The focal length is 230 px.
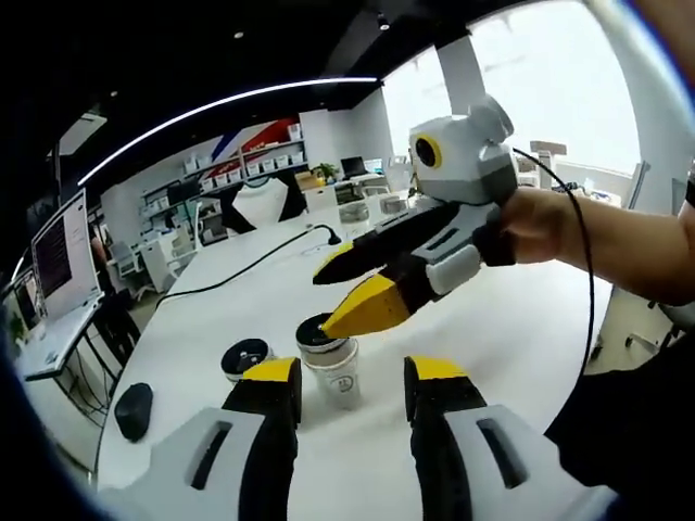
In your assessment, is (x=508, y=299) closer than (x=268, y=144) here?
Yes

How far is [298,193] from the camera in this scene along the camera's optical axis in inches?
47.49

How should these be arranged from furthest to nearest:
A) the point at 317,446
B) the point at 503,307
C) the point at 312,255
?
the point at 312,255 → the point at 503,307 → the point at 317,446

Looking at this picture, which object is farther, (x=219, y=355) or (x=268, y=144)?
(x=268, y=144)

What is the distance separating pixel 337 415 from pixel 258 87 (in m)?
4.36

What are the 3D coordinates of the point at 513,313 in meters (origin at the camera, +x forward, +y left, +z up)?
(0.240, -0.207, -0.071)

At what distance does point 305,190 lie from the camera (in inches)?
114.89

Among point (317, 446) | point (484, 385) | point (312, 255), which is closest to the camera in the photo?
point (317, 446)

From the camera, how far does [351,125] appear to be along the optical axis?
16.142 feet

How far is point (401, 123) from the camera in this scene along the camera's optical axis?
349.7 centimetres

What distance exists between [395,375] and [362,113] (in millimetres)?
5469

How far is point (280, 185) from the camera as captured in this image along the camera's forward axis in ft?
3.88

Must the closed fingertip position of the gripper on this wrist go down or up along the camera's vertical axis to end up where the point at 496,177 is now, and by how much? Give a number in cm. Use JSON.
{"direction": "up", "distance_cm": 10.4}

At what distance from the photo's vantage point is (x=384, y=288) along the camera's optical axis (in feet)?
0.40

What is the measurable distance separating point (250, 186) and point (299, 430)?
123.9 centimetres

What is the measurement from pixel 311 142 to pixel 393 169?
374.4 centimetres

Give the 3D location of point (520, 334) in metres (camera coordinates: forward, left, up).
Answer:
(0.203, -0.193, -0.089)

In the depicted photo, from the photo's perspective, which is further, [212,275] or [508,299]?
[212,275]

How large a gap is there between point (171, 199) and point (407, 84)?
13.884 feet

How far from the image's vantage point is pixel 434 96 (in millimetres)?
2529

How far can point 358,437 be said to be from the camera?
14.8 cm

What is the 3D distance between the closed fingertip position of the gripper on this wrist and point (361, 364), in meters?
0.12

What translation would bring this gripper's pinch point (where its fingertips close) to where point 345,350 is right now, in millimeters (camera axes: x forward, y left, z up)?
(33, 4, -16)

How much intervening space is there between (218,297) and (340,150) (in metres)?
5.24

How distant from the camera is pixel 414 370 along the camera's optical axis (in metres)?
0.09

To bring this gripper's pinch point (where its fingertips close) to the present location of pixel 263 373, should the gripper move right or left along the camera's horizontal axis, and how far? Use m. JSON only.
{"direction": "left", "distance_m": 0.037}

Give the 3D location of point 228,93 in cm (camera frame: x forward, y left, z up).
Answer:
(269.8, 215.8, 282.2)
